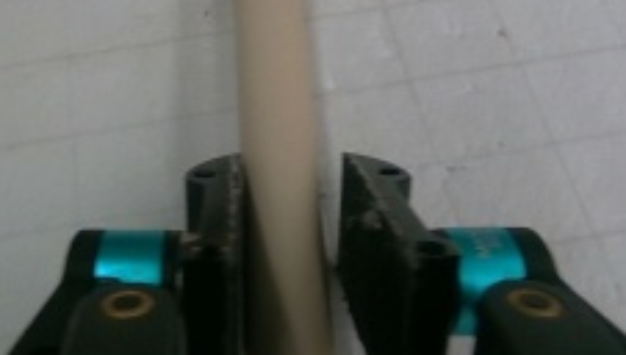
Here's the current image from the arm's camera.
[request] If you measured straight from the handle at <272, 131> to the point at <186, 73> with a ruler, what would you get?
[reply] around 3.6 cm
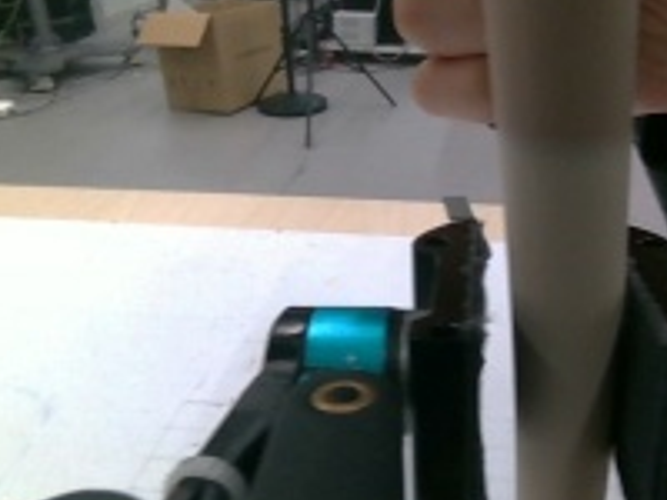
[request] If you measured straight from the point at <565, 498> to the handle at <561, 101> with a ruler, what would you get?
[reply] around 5.4 cm
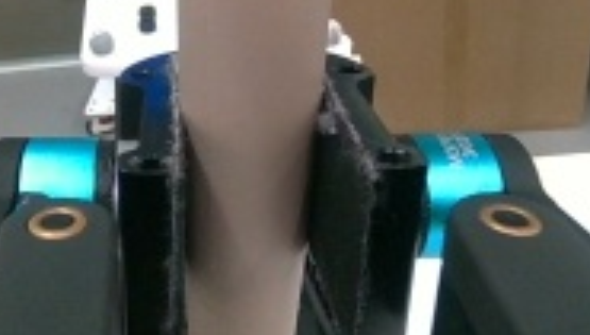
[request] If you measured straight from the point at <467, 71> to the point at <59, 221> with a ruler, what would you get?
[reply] around 192.5 cm
